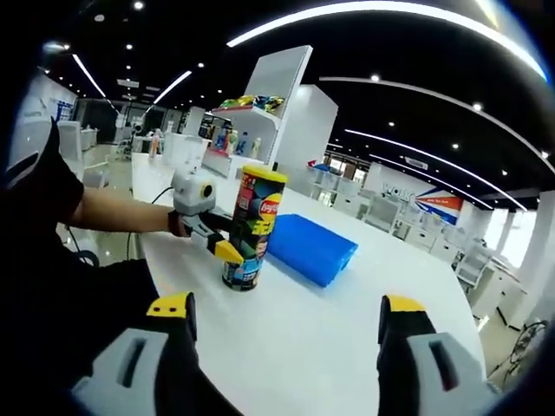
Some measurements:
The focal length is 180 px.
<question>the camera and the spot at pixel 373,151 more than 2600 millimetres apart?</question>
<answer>Yep.</answer>
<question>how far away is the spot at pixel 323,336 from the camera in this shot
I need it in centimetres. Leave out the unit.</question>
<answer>23.7</answer>
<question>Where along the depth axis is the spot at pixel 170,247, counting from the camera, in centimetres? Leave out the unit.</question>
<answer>33.1</answer>
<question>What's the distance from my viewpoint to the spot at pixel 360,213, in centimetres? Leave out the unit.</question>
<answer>252.9</answer>
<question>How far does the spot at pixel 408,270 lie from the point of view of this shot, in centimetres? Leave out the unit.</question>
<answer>56.6</answer>
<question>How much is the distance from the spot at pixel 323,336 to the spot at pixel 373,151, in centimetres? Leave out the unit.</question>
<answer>624.5</answer>
